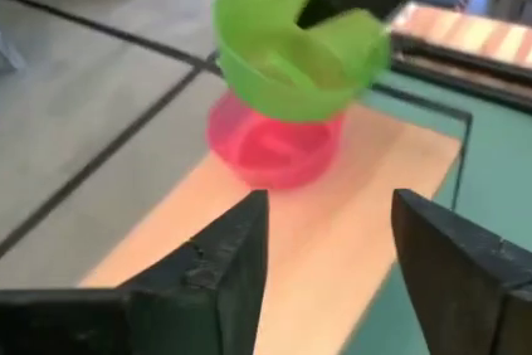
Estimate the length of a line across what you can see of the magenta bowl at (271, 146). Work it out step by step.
Real span ~ 10.6 cm
Edges: (206, 131), (333, 159)
Span in the image = sqrt((333 - 206)**2 + (159 - 131)**2) = 130 px
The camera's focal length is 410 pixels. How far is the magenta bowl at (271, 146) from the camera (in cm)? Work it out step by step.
Distance = focal length * real span / span in the image = 410 * 10.6 / 130 = 33.4 cm
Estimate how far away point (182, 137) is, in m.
1.682
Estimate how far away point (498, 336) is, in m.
0.060
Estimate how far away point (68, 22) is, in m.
2.606
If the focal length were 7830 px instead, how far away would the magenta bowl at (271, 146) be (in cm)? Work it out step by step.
Distance = focal length * real span / span in the image = 7830 * 10.6 / 130 = 638.4 cm
